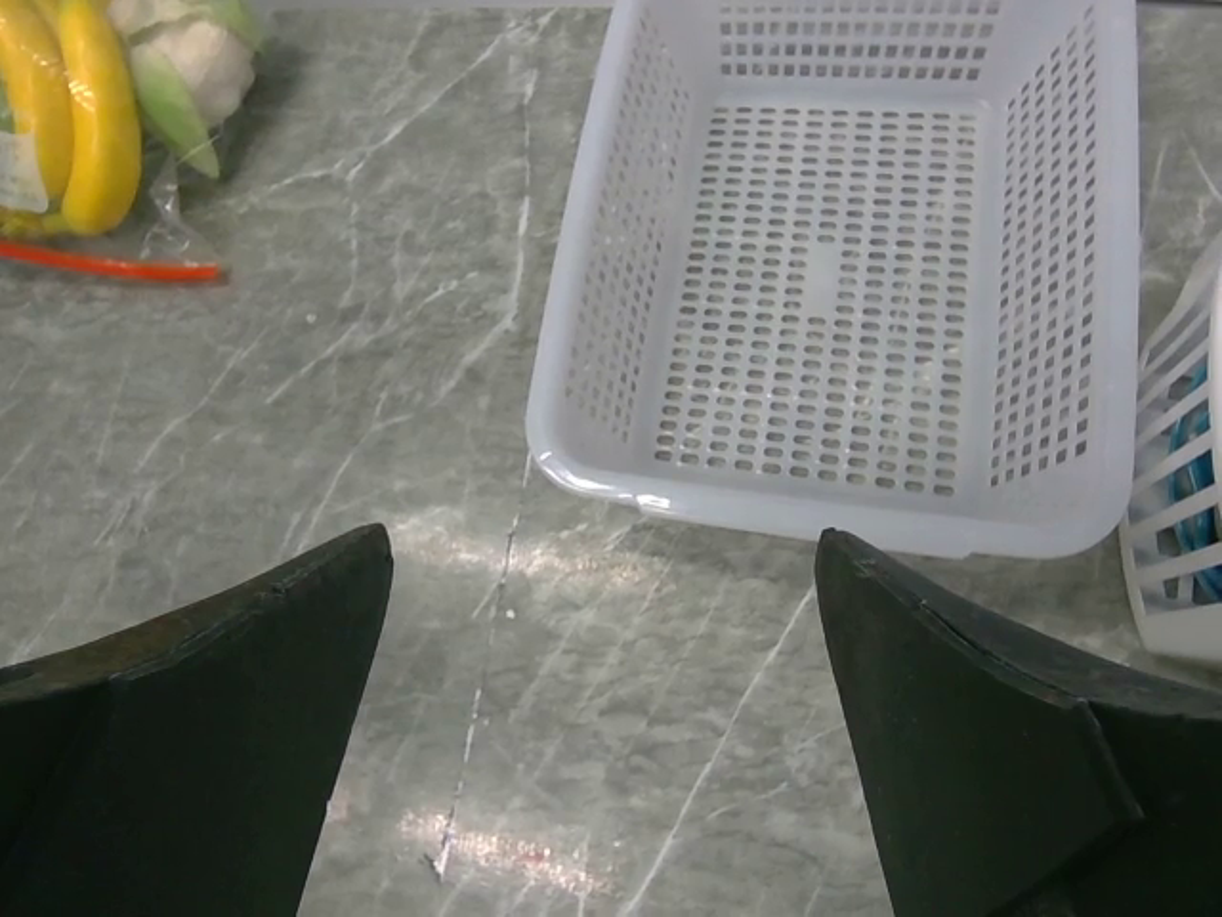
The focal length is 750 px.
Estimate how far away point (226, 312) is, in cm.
53.8
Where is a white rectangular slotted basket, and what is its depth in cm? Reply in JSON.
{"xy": [842, 300], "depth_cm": 45.6}
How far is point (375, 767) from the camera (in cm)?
43.0
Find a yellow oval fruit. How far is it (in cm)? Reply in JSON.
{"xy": [104, 182], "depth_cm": 50.9}
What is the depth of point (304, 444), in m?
0.497
